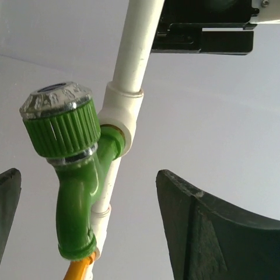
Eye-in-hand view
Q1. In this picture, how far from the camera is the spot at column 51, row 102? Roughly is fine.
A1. 11 centimetres, roughly.

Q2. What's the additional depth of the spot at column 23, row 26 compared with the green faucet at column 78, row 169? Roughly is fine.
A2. The spot at column 23, row 26 sits 48 centimetres further back.

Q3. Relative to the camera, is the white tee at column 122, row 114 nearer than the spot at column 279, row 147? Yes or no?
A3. yes

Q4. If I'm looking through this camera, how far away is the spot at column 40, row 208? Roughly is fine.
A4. I'd estimate 67 centimetres.

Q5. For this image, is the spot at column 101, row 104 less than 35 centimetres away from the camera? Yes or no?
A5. no

